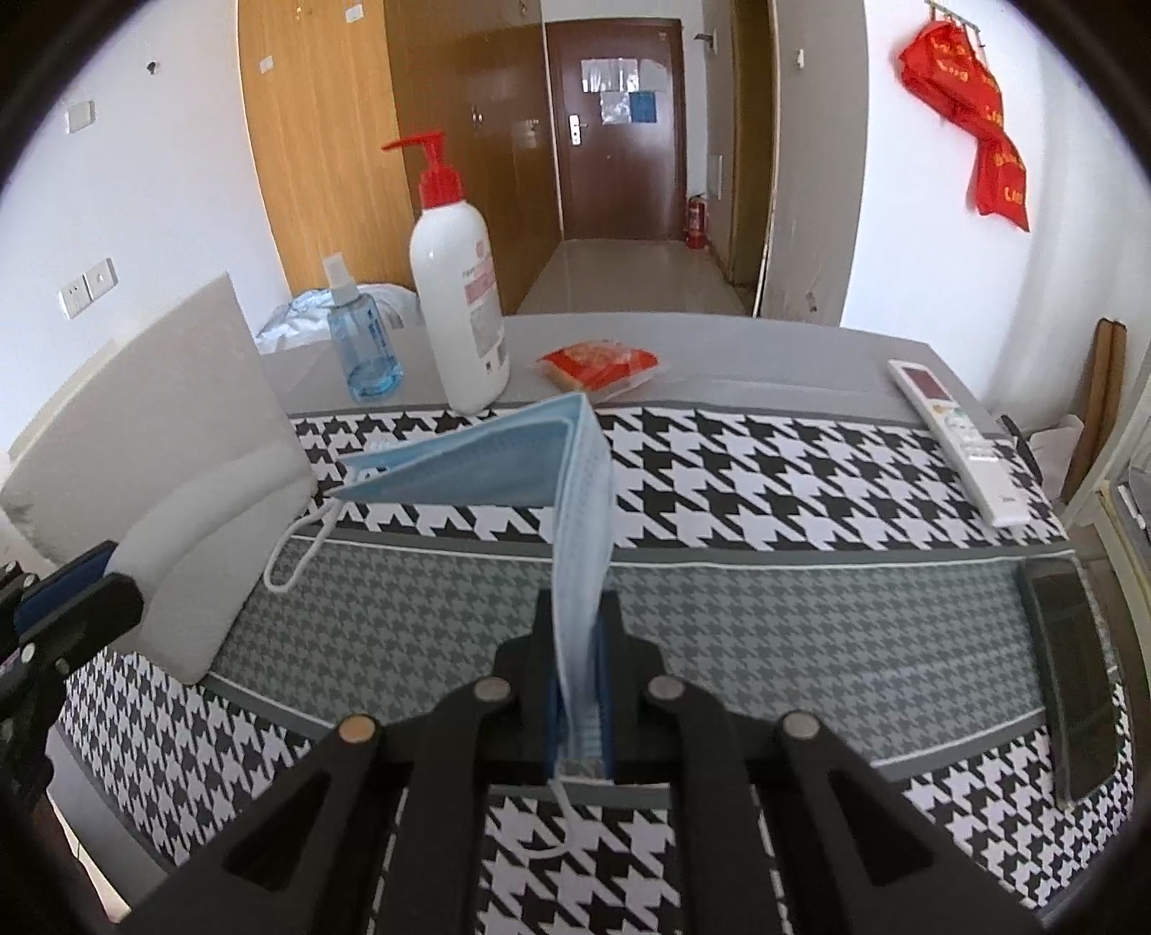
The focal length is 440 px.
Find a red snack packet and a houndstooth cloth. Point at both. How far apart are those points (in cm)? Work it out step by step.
Red snack packet: at (596, 359), depth ≈ 30.7 cm
Houndstooth cloth: at (756, 575), depth ≈ 20.1 cm
Difference in the image plane ≈ 15.4 cm
Depth difference = 30.7 - 20.1 = 10.6 cm
Distance = sqrt(difference in the image plane^2 + depth difference^2) = sqrt(15.4^2 + 10.6^2) = 18.7 cm
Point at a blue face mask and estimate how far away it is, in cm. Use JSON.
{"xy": [519, 468], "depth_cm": 12.8}
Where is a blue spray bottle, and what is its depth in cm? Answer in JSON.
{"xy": [359, 337], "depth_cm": 30.7}
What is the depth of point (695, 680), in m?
0.166
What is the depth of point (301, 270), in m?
1.213
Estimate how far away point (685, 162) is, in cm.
270.7
